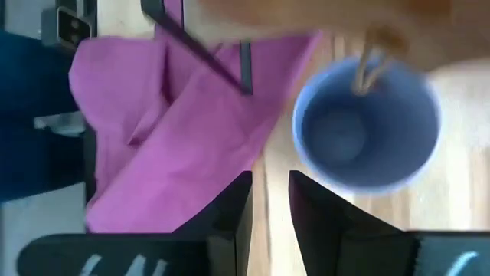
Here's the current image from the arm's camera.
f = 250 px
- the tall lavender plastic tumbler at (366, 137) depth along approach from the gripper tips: 13.8 centimetres.
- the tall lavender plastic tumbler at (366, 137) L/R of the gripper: Right.
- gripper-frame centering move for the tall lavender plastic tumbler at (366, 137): 10.6 centimetres to the right; 3.1 centimetres down.
